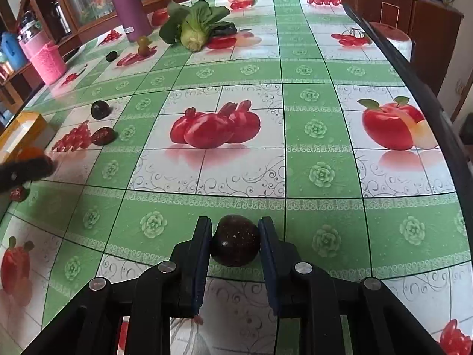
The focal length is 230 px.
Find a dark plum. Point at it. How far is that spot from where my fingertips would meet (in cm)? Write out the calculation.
Where the fingertips would meet: pixel (233, 227), depth ≈ 12.9 cm
Dark plum: pixel (235, 241), depth ≈ 10.7 cm
Forward = object depth − fingertip depth = 10.7 − 12.9 = -2.2 cm
Right of the fingertips ≈ 0.1 cm
Down from the fingertips ≈ 0.1 cm
Straight-line distance = √(forward² + right² + down²) = √((-2.2)² + 0.1² + 0.1²) = 2.2 cm
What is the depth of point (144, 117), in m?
0.24
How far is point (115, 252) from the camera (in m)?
0.15
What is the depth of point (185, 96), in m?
0.26
